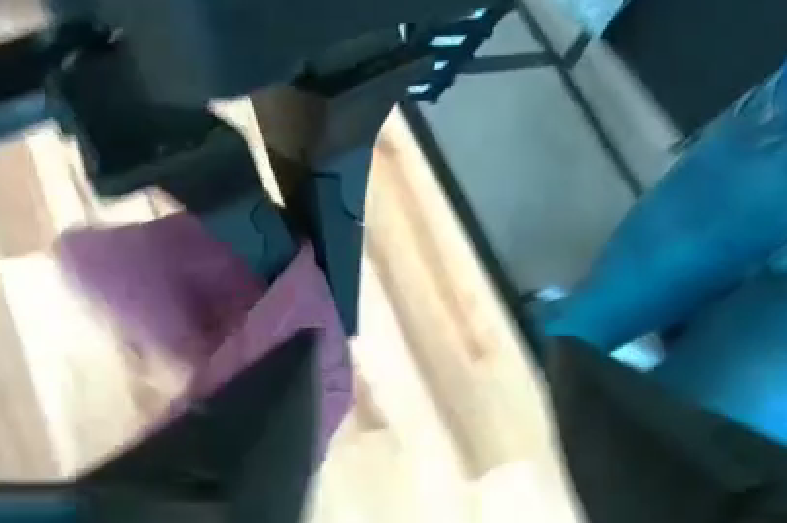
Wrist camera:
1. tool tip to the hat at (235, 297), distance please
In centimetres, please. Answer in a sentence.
Distance from the claw tips to the hat at (235, 297) is estimated at 8.0 cm.
